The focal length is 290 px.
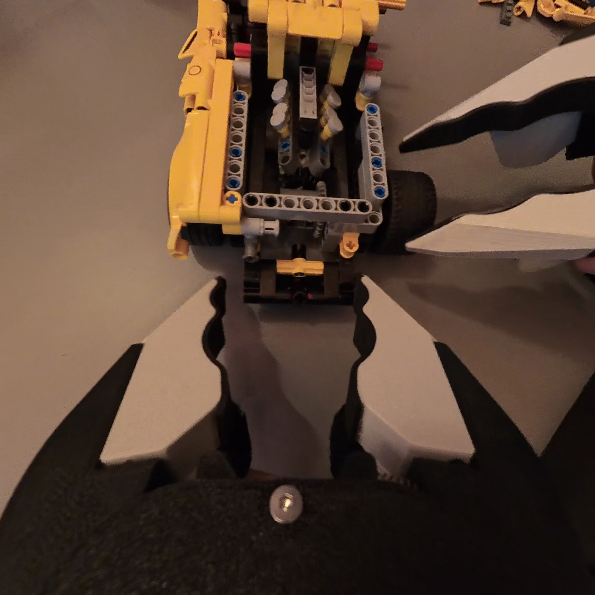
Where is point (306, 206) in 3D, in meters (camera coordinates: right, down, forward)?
(0.004, -0.040, 0.127)

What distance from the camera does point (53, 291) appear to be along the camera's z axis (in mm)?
149

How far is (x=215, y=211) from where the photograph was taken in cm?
11.3

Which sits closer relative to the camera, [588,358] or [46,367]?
[46,367]

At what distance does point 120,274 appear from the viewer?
0.509 feet

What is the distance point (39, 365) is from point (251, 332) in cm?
10.4

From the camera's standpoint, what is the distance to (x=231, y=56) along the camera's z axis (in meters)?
0.146

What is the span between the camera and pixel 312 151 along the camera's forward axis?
0.469 feet

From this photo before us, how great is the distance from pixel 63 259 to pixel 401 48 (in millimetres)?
276

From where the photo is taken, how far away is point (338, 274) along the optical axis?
5.77 inches

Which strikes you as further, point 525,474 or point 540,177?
point 540,177

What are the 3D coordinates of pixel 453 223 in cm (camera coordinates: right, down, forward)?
(6.5, -3.1, 12.3)

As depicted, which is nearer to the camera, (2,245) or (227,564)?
(227,564)

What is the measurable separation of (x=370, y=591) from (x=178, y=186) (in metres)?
0.132

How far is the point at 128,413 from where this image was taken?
6.8 centimetres

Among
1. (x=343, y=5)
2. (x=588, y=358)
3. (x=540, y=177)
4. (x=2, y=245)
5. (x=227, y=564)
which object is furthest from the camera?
(x=540, y=177)

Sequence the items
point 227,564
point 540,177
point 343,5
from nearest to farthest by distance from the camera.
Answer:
point 227,564, point 343,5, point 540,177

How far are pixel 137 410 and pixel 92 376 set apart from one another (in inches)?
3.78

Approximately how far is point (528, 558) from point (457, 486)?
0.013 metres

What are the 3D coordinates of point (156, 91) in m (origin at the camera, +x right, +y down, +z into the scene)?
(-0.093, -0.135, 0.189)

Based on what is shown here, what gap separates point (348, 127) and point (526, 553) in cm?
17.4

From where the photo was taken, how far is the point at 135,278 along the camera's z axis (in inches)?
6.12

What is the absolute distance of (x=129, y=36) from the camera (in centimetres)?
19.9
